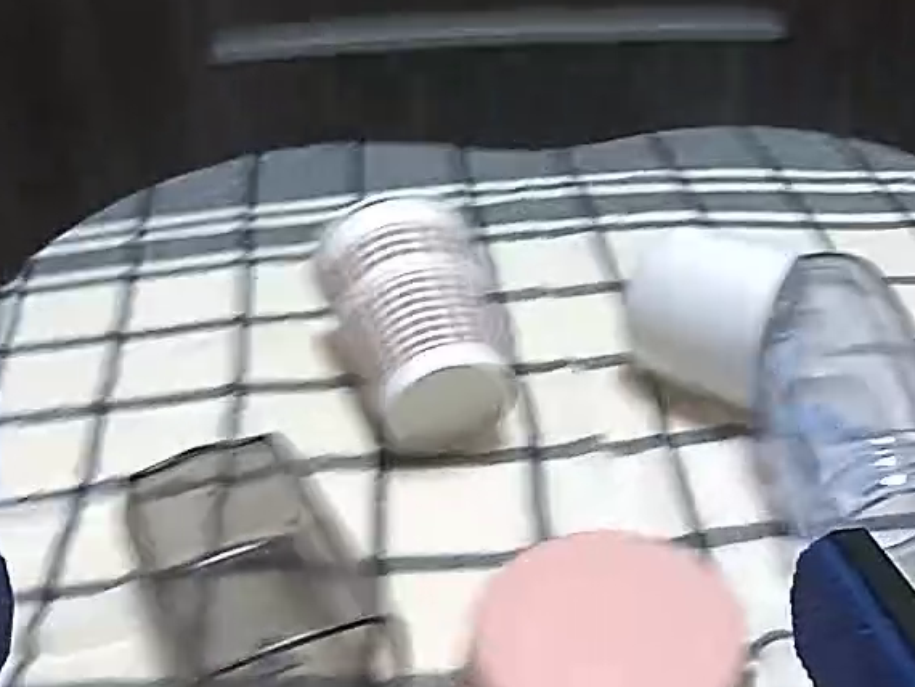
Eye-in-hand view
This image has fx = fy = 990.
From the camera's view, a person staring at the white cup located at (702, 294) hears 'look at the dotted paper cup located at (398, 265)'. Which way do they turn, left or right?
left

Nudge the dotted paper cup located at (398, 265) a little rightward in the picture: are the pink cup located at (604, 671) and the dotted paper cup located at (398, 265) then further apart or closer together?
closer together

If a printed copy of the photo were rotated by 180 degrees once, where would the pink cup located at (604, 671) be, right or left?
left

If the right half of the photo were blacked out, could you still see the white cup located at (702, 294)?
no

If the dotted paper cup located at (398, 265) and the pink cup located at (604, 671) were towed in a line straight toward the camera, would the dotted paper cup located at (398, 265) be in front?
no

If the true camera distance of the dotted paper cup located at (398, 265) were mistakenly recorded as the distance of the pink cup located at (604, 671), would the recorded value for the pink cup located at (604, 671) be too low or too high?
too high

